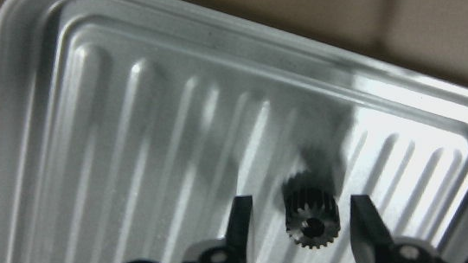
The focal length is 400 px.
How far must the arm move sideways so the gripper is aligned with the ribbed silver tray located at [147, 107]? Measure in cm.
Roughly 5.8 centimeters to the left for the ribbed silver tray located at [147, 107].

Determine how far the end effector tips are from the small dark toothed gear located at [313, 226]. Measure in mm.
About 6 millimeters straight-line.

